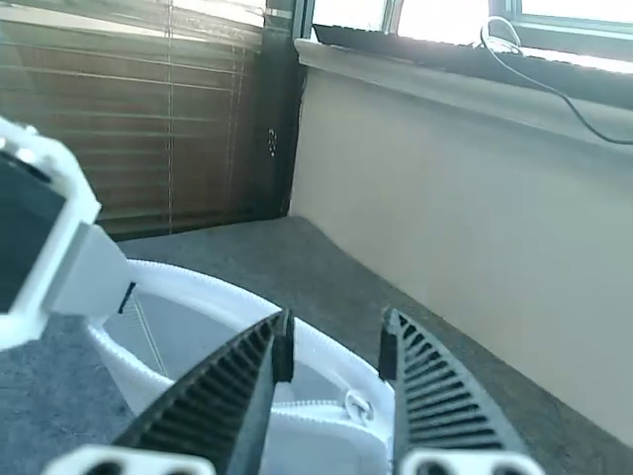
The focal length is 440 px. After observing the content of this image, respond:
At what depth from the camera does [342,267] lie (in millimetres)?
608

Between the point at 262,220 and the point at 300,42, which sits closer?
the point at 300,42

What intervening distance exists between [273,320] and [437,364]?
1.80 inches

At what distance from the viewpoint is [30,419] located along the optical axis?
1.072ft

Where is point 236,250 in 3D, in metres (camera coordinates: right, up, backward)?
(-0.125, -0.018, -0.606)

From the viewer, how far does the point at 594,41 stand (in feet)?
2.290

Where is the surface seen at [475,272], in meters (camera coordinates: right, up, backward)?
(0.159, -0.038, -0.484)

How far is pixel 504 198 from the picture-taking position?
437 millimetres

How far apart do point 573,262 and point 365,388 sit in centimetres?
33.2

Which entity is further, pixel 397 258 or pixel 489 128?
pixel 397 258

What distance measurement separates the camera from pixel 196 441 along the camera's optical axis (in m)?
0.080

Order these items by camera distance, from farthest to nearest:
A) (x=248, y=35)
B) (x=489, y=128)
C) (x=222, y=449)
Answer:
(x=248, y=35) → (x=489, y=128) → (x=222, y=449)

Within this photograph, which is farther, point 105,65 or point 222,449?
point 105,65

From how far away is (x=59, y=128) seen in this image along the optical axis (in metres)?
0.537

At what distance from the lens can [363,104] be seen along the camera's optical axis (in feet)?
1.844

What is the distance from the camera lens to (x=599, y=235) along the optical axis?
0.377 m

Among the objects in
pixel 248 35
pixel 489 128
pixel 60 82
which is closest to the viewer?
pixel 489 128

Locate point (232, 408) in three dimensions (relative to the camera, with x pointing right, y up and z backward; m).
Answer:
(-0.019, -0.034, -0.091)

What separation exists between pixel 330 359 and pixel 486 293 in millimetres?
376

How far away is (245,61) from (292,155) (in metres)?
0.151

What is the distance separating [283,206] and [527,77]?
455 mm

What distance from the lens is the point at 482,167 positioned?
44.8cm

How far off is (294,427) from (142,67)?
0.557 metres
